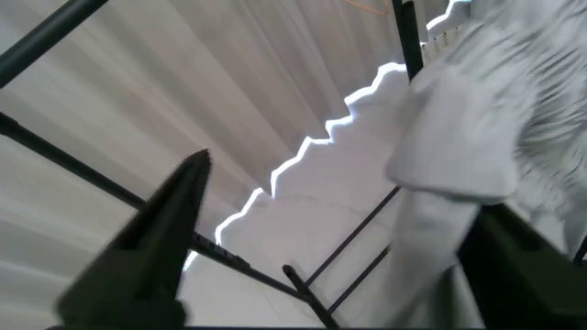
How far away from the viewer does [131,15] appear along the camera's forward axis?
93.1cm

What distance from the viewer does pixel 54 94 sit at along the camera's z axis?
3.015 feet

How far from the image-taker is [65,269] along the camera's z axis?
118.7cm

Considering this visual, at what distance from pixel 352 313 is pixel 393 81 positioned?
117.3 centimetres

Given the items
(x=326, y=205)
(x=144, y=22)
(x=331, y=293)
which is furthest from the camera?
(x=326, y=205)

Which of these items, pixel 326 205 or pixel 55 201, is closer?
pixel 55 201

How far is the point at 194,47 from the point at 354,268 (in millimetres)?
1025

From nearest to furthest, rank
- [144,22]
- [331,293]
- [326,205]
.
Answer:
[144,22]
[331,293]
[326,205]

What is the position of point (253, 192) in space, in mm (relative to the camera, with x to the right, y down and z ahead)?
(-191, 133, 1566)

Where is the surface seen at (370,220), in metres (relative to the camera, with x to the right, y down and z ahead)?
(0.332, 0.225, 1.245)

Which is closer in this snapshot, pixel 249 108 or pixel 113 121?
pixel 113 121

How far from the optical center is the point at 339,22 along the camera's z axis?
1.34 m

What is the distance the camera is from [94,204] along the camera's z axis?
1.13 meters

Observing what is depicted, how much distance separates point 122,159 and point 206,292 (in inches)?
28.33

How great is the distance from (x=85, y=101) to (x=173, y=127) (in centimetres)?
30.3

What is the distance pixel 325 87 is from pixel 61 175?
1129mm

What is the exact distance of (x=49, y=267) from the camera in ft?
3.76

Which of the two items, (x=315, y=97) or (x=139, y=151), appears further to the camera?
(x=315, y=97)

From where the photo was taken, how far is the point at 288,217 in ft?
4.68

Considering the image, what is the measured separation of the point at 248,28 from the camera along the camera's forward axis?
3.751 ft

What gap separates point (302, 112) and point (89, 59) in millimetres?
885

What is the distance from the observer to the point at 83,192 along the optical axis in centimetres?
108.1

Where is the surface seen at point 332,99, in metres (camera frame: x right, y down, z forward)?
(0.217, -0.345, 1.538)
